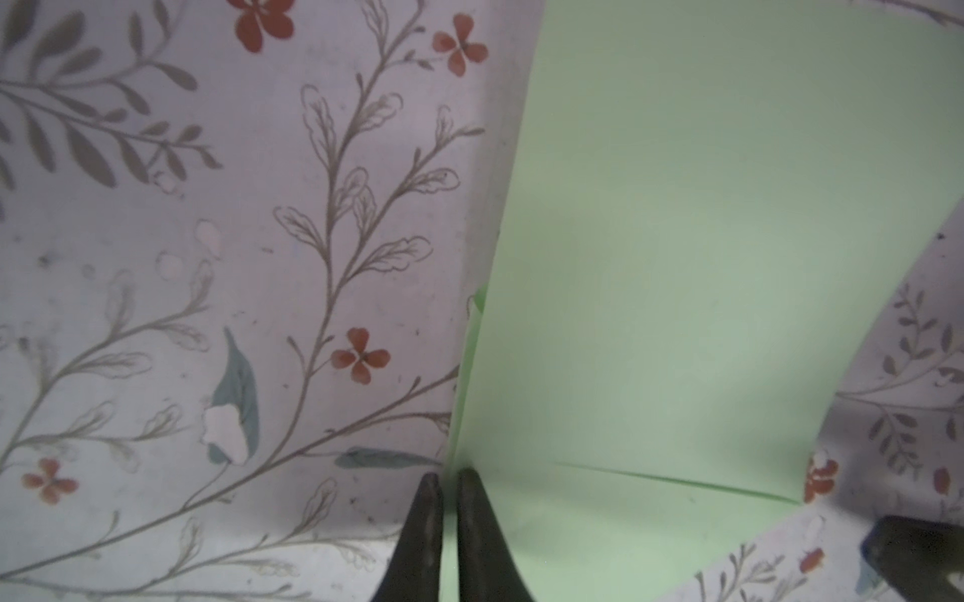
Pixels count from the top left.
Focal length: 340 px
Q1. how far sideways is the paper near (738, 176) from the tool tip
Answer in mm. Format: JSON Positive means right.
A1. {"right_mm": 75}

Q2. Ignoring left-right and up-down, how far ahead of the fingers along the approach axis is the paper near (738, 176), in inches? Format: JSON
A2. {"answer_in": 1.1}

